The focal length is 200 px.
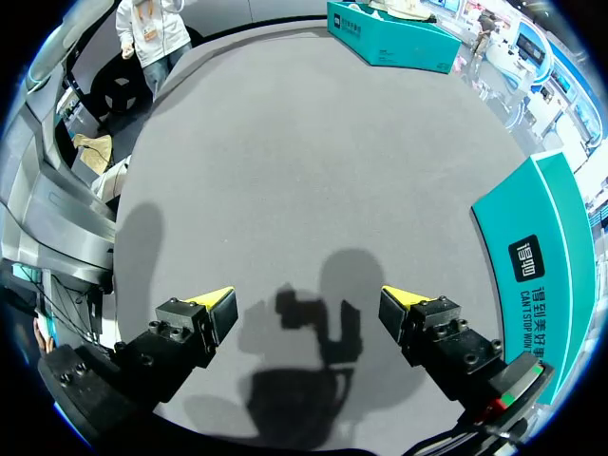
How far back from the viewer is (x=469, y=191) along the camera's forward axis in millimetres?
247

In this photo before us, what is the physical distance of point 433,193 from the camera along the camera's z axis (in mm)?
249

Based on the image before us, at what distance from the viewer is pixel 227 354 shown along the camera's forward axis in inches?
7.30

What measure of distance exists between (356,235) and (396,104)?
0.938 ft

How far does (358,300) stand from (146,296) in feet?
0.967

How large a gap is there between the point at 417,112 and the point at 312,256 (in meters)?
0.339

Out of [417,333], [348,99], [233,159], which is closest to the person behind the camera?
[417,333]

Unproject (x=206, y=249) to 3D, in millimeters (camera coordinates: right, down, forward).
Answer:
(-131, 39, 234)

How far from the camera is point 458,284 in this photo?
20.0 cm

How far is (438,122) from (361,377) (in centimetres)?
44.4

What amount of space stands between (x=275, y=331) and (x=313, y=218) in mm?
141

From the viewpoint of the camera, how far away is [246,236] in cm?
23.9

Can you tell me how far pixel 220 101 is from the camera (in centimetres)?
34.9

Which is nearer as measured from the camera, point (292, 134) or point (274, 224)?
point (274, 224)

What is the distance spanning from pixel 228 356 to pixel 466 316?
1.011 ft

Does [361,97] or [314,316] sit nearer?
[314,316]

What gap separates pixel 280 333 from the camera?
0.196 metres

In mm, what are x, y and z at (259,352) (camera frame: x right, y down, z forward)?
(-55, 152, 187)

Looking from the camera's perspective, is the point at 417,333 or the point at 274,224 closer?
the point at 417,333

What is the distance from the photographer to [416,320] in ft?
0.222

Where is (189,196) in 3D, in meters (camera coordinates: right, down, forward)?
(-0.179, -0.034, 0.265)

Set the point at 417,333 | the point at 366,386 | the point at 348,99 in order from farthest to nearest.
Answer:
the point at 348,99
the point at 366,386
the point at 417,333

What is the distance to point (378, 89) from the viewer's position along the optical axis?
34.1cm
